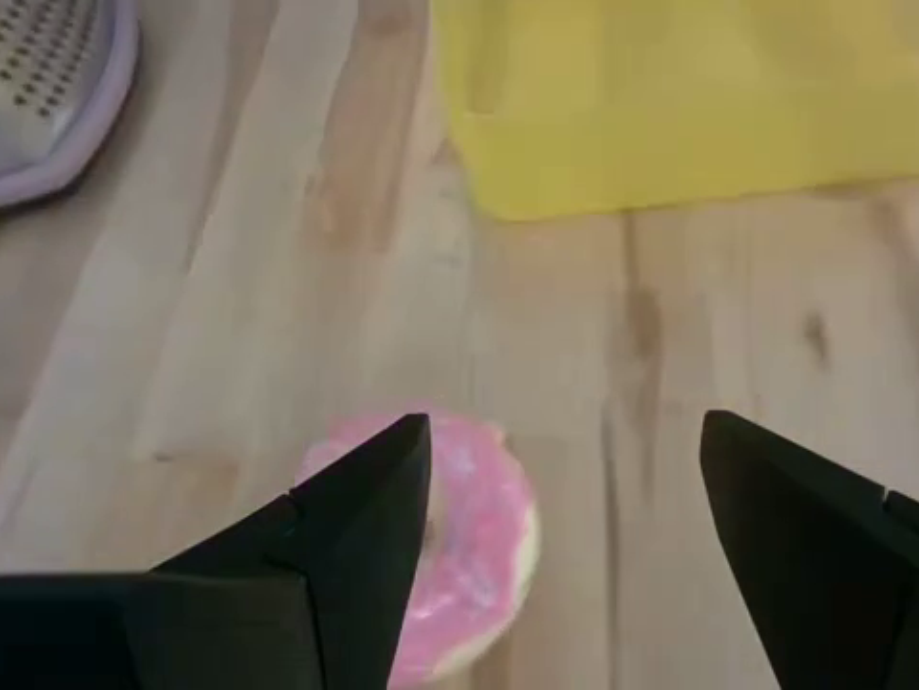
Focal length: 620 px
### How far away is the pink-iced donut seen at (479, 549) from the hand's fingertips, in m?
0.085 m

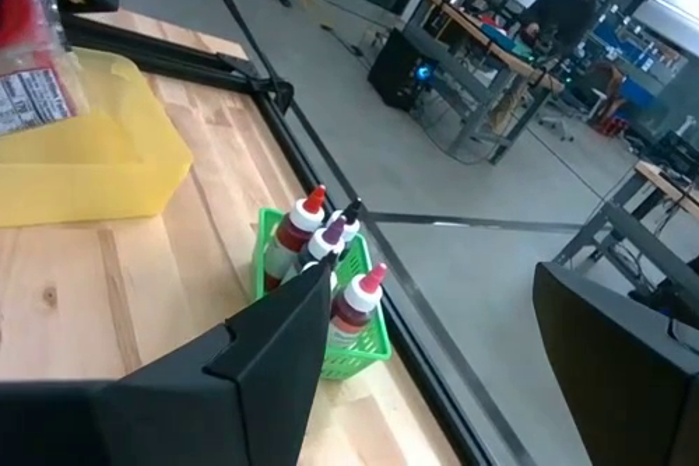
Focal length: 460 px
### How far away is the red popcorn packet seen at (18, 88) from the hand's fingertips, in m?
0.361 m

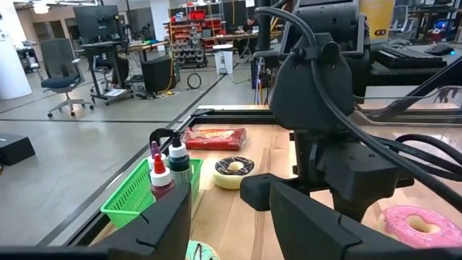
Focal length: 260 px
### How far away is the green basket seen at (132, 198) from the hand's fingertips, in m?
0.355 m

